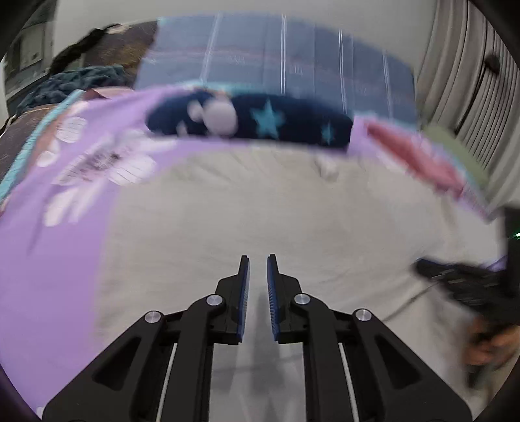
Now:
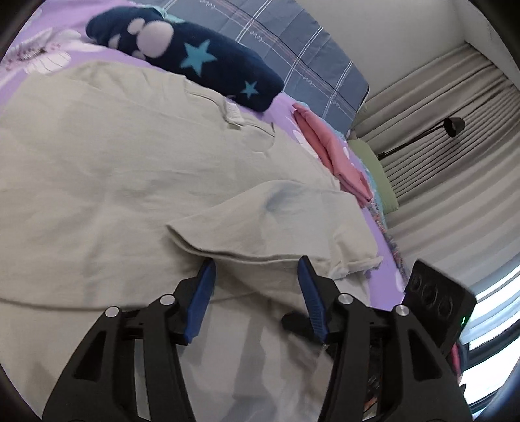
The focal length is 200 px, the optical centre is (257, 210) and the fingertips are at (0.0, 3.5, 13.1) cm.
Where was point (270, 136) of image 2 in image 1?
[362, 173]
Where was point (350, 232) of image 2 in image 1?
[454, 233]
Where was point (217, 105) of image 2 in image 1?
[310, 165]
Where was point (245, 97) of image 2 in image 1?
[326, 143]
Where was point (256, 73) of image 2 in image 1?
[325, 115]
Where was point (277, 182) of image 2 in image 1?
[384, 213]
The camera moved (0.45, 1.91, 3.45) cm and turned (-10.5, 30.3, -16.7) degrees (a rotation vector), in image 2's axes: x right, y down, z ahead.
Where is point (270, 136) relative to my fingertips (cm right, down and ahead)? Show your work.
In image 1: (362, 173)
Lens distortion: too large to triangulate
Depth by eye ≈ 26.3 cm
Right of the camera ≈ 1.7 cm
Down from the camera ≈ -10.3 cm
Offset = (right, down, depth) − fingertips = (1.7, -10.3, 26.3) − (0.0, 3.5, 13.1) = (1.7, -13.8, 13.2) cm
If I closed now, would that point be between the fingertips? no
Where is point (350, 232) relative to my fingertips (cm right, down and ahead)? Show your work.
In image 1: (454, 233)
Lens distortion: too large to triangulate
Depth by eye ≈ 28.5 cm
Right of the camera ≈ 14.3 cm
Down from the camera ≈ 3.3 cm
Offset = (right, down, depth) − fingertips = (14.3, 3.3, 28.5) − (0.0, 3.5, 13.1) = (14.3, -0.2, 15.4) cm
If I closed now, would that point be between the fingertips? no
